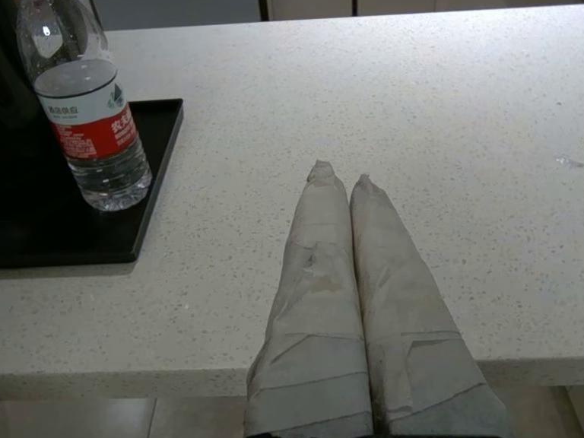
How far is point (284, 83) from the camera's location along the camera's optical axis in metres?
0.581

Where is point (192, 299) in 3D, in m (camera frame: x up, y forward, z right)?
(-0.060, 0.357, -0.073)

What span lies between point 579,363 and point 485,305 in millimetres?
70

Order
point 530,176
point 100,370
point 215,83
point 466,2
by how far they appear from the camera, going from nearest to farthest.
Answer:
point 100,370 < point 530,176 < point 215,83 < point 466,2

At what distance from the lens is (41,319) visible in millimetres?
354

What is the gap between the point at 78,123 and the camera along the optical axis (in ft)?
1.245

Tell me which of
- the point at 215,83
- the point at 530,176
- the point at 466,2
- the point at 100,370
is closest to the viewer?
the point at 100,370

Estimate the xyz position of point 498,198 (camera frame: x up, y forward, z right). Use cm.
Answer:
(1.7, 41.6, 17.9)

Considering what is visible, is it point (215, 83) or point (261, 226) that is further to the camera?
point (215, 83)

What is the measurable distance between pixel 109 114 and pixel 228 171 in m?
0.122

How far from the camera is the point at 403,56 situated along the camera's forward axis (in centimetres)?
60.8

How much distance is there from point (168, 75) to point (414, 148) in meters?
0.324

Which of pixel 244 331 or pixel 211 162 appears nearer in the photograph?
pixel 244 331

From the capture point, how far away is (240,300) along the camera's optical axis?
35.3 centimetres

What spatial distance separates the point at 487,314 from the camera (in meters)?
0.333

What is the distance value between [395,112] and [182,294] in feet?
0.991

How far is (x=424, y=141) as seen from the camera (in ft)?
1.577

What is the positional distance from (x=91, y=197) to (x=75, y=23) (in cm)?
14.4

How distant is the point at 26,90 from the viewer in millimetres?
434

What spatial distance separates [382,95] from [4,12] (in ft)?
1.204

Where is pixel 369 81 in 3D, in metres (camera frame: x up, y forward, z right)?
(0.160, 0.572, 0.092)

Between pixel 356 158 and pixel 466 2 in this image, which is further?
pixel 466 2

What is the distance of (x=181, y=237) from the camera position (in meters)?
0.404
